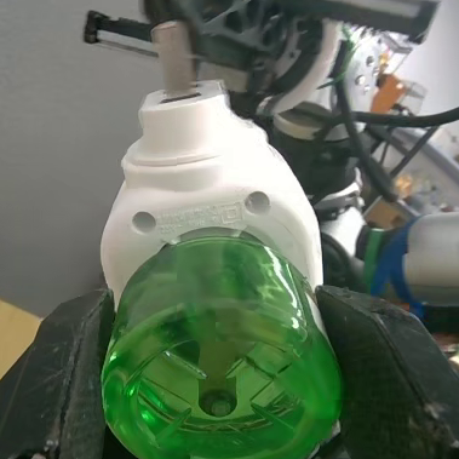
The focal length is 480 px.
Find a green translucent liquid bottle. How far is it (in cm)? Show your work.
Position in the image: (221, 379)
Opposite edges: (104, 398), (316, 327)
Apparent size = √((316 - 104)² + (398 - 327)²) = 224 px
True size ≈ 4.0 cm
Distance from the camera = focal length × true size / apparent size = 480 × 4.0 / 224 = 8.6 cm
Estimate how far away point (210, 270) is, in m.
0.09
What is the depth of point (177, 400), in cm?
8.8
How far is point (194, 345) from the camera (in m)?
0.08
